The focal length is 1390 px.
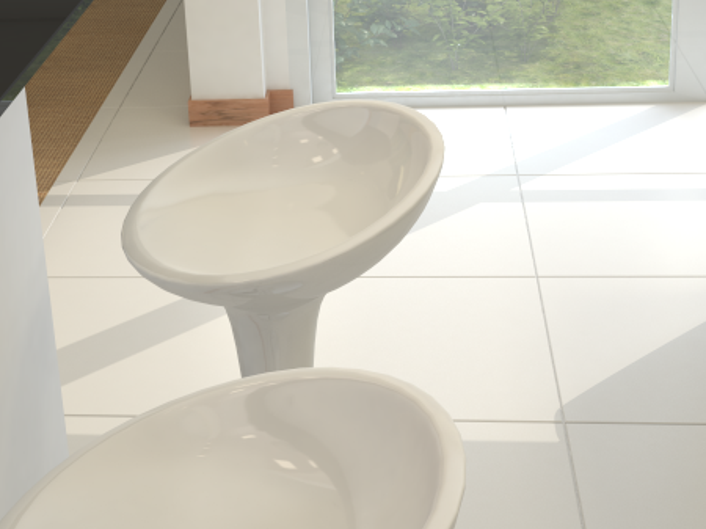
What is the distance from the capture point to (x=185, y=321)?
11.7 ft

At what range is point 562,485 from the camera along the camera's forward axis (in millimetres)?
2903

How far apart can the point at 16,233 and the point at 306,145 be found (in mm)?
451

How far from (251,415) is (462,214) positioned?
9.04ft

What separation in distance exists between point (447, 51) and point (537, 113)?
14.8 inches

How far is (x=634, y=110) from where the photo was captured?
191 inches

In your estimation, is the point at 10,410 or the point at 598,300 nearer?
the point at 10,410

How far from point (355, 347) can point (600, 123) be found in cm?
171

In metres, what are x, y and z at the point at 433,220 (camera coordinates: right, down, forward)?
(0.23, -0.13, 4.08)

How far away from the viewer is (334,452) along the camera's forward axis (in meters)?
1.35

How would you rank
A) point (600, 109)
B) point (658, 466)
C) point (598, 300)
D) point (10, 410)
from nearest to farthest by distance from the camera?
point (10, 410) < point (658, 466) < point (598, 300) < point (600, 109)

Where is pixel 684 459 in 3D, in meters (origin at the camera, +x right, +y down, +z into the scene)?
(0.67, 0.39, 2.98)

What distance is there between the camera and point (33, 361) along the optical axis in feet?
6.46

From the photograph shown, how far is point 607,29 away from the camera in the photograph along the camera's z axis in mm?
4816

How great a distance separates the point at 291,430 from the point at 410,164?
62 centimetres

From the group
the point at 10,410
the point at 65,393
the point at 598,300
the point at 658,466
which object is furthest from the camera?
the point at 598,300

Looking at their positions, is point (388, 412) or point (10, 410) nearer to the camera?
point (388, 412)

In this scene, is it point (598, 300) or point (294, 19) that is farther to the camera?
point (294, 19)

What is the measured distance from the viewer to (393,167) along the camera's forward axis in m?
1.94

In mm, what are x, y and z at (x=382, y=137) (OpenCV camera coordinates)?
(41, -181, 1982)

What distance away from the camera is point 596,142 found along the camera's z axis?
15.1 ft

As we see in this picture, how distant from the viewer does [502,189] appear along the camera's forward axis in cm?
427

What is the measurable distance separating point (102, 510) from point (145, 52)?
14.9 ft
